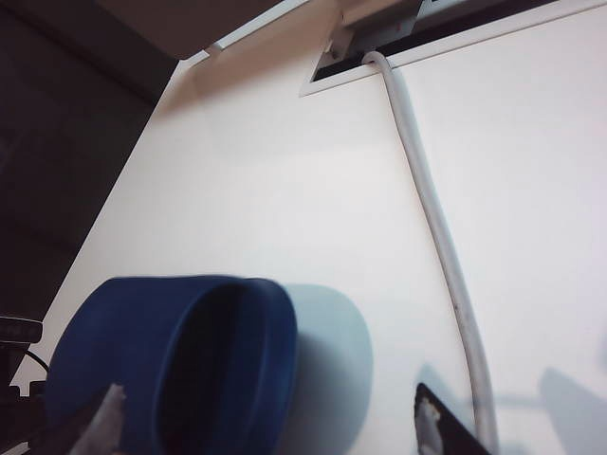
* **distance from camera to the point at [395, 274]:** 247 mm.
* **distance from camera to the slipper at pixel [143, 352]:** 212 mm.
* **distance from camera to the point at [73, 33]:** 2559 mm.
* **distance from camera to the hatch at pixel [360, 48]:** 384 mm.
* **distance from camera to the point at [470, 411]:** 186 mm.
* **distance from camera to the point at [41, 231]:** 2429 mm.
